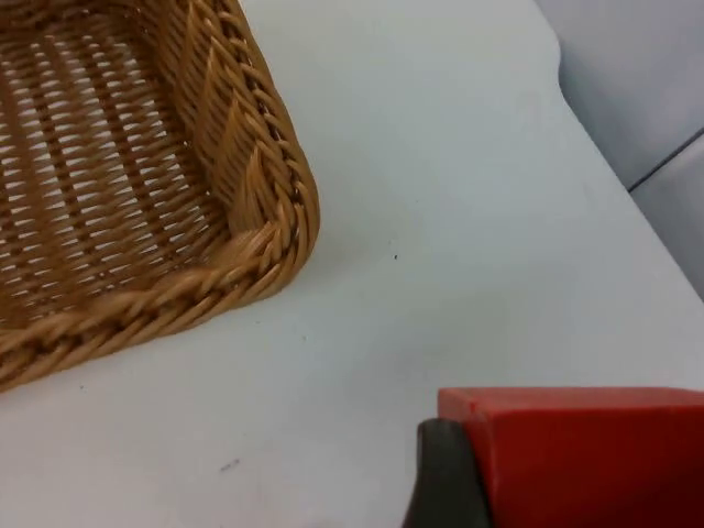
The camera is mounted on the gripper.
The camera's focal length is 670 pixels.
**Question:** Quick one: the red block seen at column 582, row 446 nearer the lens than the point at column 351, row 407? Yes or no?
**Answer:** yes

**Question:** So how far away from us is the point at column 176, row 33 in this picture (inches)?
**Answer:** Approximately 15.8 in.

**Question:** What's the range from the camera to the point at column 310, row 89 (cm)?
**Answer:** 49.0 cm or so.

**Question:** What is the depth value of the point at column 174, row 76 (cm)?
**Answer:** Roughly 43.2 cm.

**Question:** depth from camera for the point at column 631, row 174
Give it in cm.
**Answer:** It's 53.4 cm away.

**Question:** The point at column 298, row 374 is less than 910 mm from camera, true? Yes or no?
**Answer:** yes

